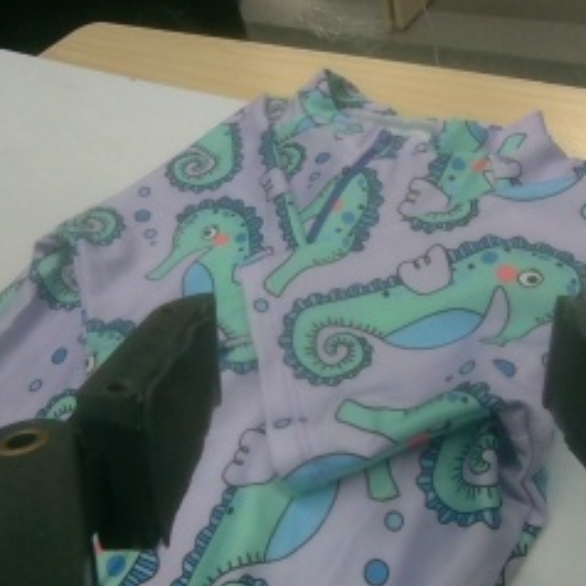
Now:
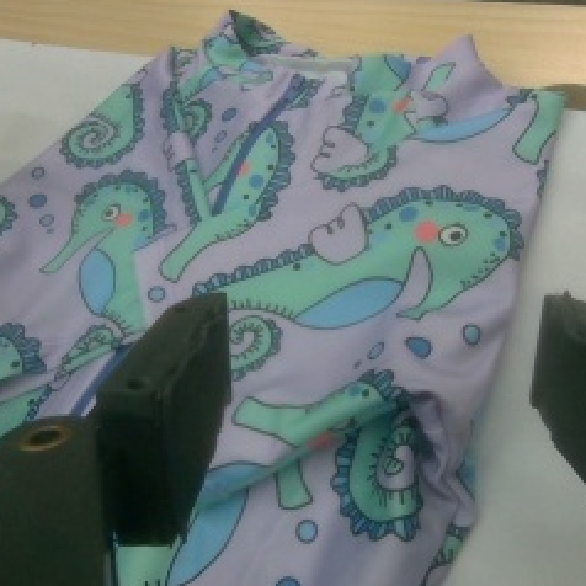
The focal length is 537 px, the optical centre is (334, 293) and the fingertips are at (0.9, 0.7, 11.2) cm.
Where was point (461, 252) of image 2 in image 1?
[537, 293]
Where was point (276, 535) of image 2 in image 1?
[366, 522]
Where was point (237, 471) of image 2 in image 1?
[340, 461]
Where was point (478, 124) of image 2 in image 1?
[549, 188]
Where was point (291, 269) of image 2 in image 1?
[381, 295]
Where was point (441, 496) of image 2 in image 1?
[517, 497]
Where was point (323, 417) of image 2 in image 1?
[422, 418]
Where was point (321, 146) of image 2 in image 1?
[407, 193]
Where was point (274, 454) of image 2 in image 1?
[374, 448]
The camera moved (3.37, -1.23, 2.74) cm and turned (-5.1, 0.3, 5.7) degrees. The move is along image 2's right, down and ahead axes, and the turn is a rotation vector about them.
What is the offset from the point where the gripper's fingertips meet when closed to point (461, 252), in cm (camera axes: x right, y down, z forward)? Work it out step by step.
Match in image 1: (537, 293)
Lens distortion: small
Without the rotation = (537, 293) rotated by (5.1, -0.3, -5.7) degrees = (532, 225)
Disparity in x = 532 - 461 = 71 px
Pixels from centre = 532 - 334 = 198 px
Depth = (focal length * move right - pixels from centre * move ahead) / disparity = (537 * 3.37 - 198 * 2.74) / 71 = (1809.69 - 542.52) / 71 = 1267.17 / 71 = 17.8 cm
Right of the camera = (x - centre x) * depth / focal length = (461 - 334) * 17.8 / 537 = 4.2 cm
Down from the camera = (y - centre y) * depth / focal length = (252 - 293) * 17.8 / 537 = -1.4 cm
Offset = (right, down, depth) - fingertips = (4.2, -1.4, 17.8) - (0.9, 0.7, 11.2) = (3.3, -2.1, 6.6) cm
Between the fingers? no
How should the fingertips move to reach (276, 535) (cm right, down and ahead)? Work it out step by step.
Match in image 1: (366, 522)
Lens distortion: small
Without the rotation = (366, 522) rotated by (5.1, -0.3, -5.7) degrees = (382, 463)
Disparity in x = 382 - 276 = 106 px
Pixels from centre = 382 - 334 = 48 px
Depth = (focal length * move right - pixels from centre * move ahead) / disparity = (537 * 3.37 - 48 * 2.74) / 106 = (1809.69 - 131.52) / 106 = 1678.17 / 106 = 15.8 cm
Right of the camera = (x - centre x) * depth / focal length = (276 - 334) * 15.8 / 537 = -1.7 cm
Down from the camera = (y - centre y) * depth / focal length = (535 - 293) * 15.8 / 537 = 7.1 cm
Offset = (right, down, depth) - fingertips = (-1.7, 7.1, 15.8) - (0.9, 0.7, 11.2) = (-2.6, 6.4, 4.6) cm
Between the fingers? no
